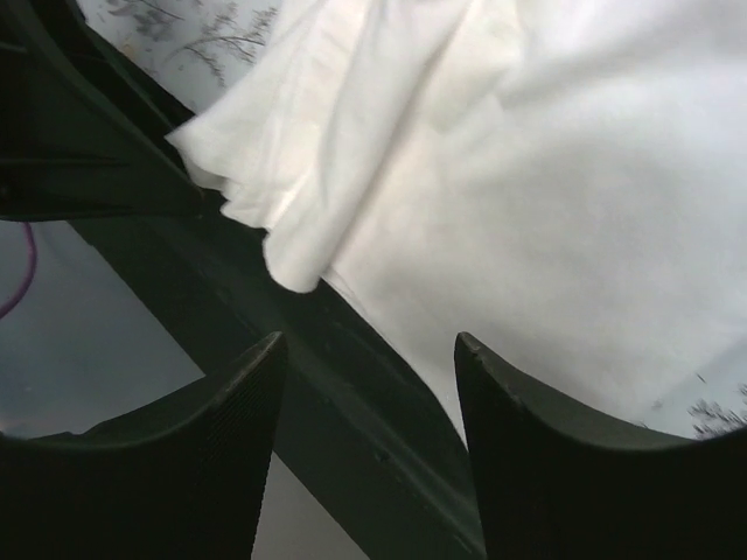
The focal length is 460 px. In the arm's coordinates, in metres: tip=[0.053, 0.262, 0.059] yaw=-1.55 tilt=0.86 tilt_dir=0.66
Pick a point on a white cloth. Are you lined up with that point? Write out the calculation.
White cloth: at (511, 172)
Going straight down, the gripper lands at: (435, 312)
Offset right in the image ≈ 0.028 m
Offset up in the image ≈ 0.055 m
Image right, in the arm's axes = (cos(yaw), sin(yaw)) = (cos(-1.55), sin(-1.55)) = (0.021, -1.000)
Image up, in the arm's axes = (-sin(yaw), cos(yaw)) = (1.000, 0.021)
Move = offset right * image right + offset up * image up = 0.028 * (0.021, -1.000) + 0.055 * (1.000, 0.021) = (0.056, -0.027) m
Goal = tip + move = (0.053, 0.262) + (0.056, -0.027) = (0.109, 0.235) m
Length of the move = sqrt(0.056^2 + (-0.027)^2) = 0.062 m
Lined up (within 0.02 m)? 0.062 >= 0.02, so no
